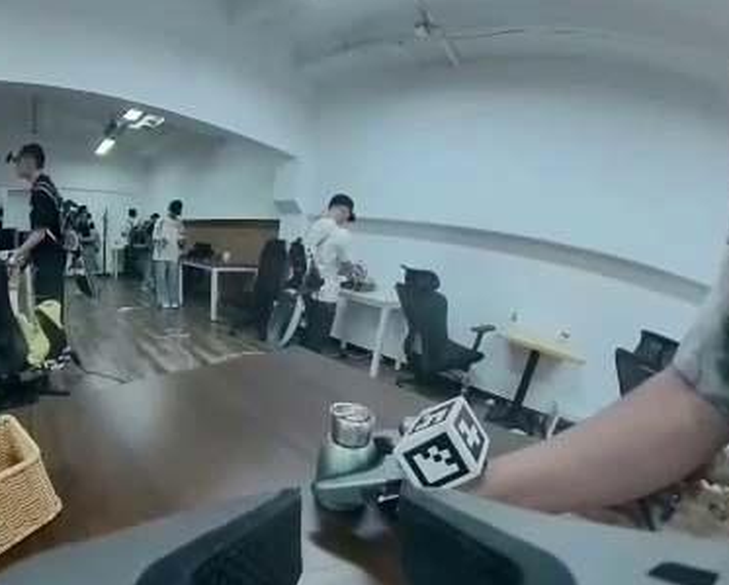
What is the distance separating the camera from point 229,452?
0.406 metres

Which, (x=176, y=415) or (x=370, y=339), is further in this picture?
(x=370, y=339)

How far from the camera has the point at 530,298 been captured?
242.8cm

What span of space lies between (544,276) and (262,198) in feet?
12.122

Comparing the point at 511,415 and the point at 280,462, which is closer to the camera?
the point at 280,462

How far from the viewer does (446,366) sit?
227.5 centimetres

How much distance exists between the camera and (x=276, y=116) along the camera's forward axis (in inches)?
122.85

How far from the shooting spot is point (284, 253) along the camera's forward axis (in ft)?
11.671

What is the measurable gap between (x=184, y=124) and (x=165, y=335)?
2292 millimetres

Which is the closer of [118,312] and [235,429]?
[235,429]

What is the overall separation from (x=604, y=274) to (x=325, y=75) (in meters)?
3.651

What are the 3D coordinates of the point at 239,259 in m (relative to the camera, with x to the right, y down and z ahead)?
(-1.987, -0.569, 4.537)

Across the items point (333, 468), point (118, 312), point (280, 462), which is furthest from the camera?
point (118, 312)

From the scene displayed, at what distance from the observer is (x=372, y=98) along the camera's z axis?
3112 millimetres

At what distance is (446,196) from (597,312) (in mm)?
1670

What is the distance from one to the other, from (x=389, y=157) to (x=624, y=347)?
2812 mm

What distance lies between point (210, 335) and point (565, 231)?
3725 mm

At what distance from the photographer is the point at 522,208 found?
2401 mm

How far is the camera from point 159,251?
13.221ft

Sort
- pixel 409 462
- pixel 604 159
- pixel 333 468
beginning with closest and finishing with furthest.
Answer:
1. pixel 409 462
2. pixel 333 468
3. pixel 604 159

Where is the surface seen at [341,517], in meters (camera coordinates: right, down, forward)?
(-0.029, 0.297, 0.322)

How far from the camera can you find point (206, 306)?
445.4 centimetres

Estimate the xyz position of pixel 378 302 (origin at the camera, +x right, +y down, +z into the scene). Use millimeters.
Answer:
(121, 84, 2604)
